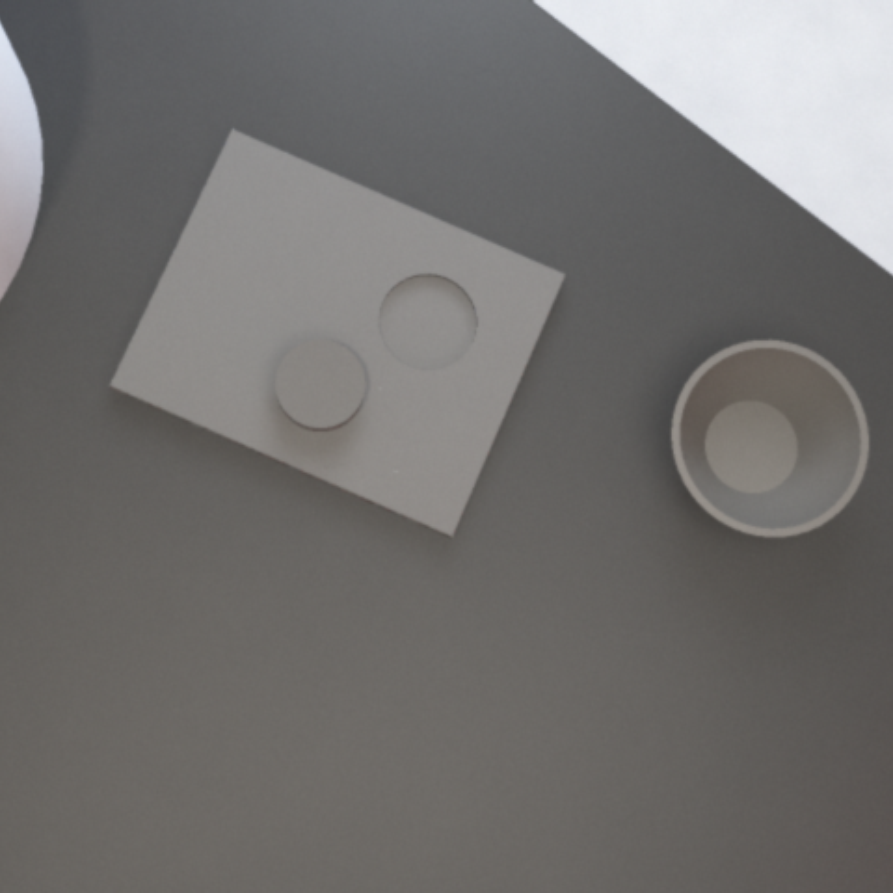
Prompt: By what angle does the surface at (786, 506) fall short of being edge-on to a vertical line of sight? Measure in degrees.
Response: 34

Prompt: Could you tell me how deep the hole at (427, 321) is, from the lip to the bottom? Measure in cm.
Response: 0.4

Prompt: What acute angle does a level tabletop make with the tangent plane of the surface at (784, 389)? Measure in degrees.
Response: 54

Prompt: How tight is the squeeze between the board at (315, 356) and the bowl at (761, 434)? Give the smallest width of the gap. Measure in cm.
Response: 7.4

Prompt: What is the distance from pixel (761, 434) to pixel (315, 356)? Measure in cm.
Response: 21.9

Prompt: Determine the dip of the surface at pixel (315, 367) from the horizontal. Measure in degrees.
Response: 0

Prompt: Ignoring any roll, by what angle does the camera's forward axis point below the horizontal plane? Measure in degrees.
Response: 81

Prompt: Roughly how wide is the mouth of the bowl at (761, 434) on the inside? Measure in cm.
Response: 8.5

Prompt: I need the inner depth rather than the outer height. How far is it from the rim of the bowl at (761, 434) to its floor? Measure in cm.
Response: 3.0

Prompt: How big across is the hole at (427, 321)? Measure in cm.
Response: 4.8

